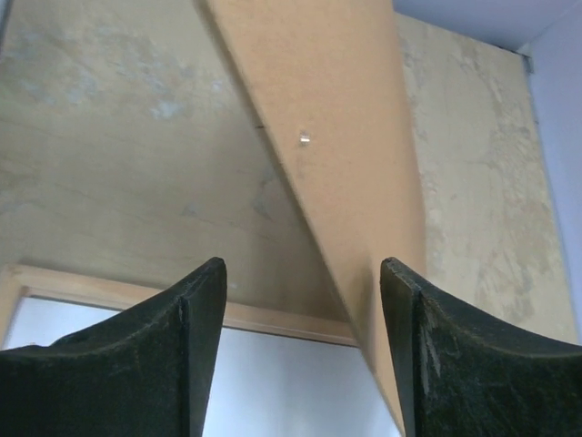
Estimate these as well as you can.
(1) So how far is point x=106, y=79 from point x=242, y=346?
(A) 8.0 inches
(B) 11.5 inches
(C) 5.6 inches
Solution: B
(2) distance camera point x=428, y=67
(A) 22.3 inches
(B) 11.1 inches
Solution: A
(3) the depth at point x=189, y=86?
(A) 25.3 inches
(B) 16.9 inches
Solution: B
